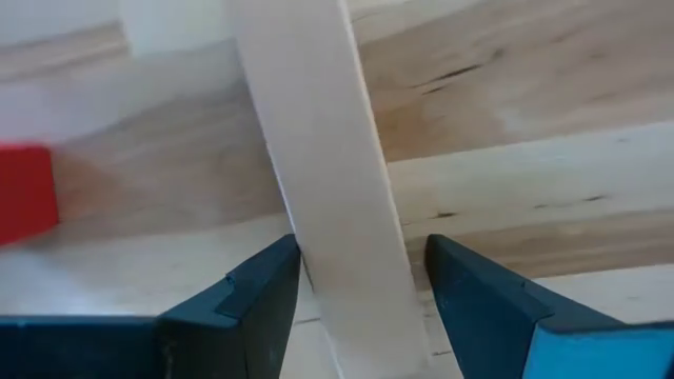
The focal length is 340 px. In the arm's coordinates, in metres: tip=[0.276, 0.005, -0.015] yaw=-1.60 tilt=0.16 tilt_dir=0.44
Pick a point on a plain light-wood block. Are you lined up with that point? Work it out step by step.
Plain light-wood block: pixel (337, 180)
Going straight down, the gripper lands at: (371, 252)
Error right in the picture ≈ -0.010 m
Error up in the picture ≈ 0.025 m
Picture right, in the arm's axes = (cos(yaw), sin(yaw)) = (cos(-1.60), sin(-1.60)) = (-0.029, -1.000)
Picture up, in the arm's axes = (-sin(yaw), cos(yaw)) = (1.000, -0.029)
Move = error right × picture right + error up × picture up = -0.010 × (-0.029, -1.000) + 0.025 × (1.000, -0.029) = (0.025, 0.009) m
Goal = tip + move = (0.276, 0.005) + (0.025, 0.009) = (0.301, 0.014) m
Distance to move = √(0.025² + 0.009²) = 0.027 m
Lined up (within 0.02 m)? 0.027 ≥ 0.02, so no
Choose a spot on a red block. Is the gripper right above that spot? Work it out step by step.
Red block: pixel (22, 195)
Going straight down, the gripper lands at: (371, 252)
Error right in the picture ≈ -0.110 m
Error up in the picture ≈ 0.019 m
Picture right, in the arm's axes = (cos(yaw), sin(yaw)) = (cos(-1.60), sin(-1.60)) = (-0.029, -1.000)
Picture up, in the arm's axes = (-sin(yaw), cos(yaw)) = (1.000, -0.029)
Move = error right × picture right + error up × picture up = -0.110 × (-0.029, -1.000) + 0.019 × (1.000, -0.029) = (0.022, 0.109) m
Goal = tip + move = (0.276, 0.005) + (0.022, 0.109) = (0.298, 0.114) m
Distance to move = √(0.022² + 0.109²) = 0.111 m
Lined up (within 0.02 m)? 0.111 ≥ 0.02, so no
